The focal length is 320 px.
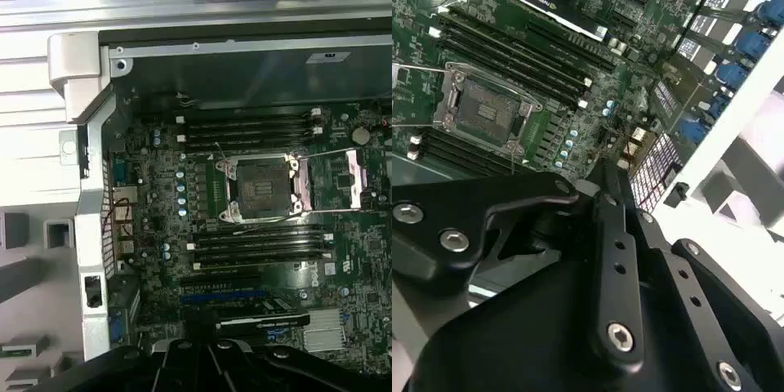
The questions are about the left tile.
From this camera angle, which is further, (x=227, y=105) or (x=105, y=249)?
(x=227, y=105)

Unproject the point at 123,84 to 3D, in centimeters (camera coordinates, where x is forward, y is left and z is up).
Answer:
(22.4, 5.1, 7.8)

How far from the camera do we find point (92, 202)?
8.17 inches

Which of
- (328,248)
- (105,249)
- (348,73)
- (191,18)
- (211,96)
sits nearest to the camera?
(105,249)

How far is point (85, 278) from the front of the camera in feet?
0.656

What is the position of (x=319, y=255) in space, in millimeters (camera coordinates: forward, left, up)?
(359, -135, -65)

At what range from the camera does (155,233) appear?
0.354m

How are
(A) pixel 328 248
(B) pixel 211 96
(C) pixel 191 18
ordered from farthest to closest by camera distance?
(C) pixel 191 18, (A) pixel 328 248, (B) pixel 211 96

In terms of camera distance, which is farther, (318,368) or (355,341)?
(355,341)

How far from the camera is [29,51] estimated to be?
37.0 cm

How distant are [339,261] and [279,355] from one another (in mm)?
287

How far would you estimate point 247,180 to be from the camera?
1.186ft

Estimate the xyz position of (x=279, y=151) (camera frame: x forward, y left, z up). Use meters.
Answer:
(0.367, -0.093, 0.050)

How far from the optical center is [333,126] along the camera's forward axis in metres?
0.375

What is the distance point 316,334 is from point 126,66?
1.081 feet

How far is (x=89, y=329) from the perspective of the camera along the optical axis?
0.648 ft

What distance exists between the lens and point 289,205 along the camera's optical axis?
0.363 meters

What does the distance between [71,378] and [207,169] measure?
288 mm

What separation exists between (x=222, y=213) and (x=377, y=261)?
0.606 feet

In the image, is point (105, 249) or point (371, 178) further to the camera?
point (371, 178)

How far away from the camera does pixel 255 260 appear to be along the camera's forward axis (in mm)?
360

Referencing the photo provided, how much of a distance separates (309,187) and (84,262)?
0.841 ft

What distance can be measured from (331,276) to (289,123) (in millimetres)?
178
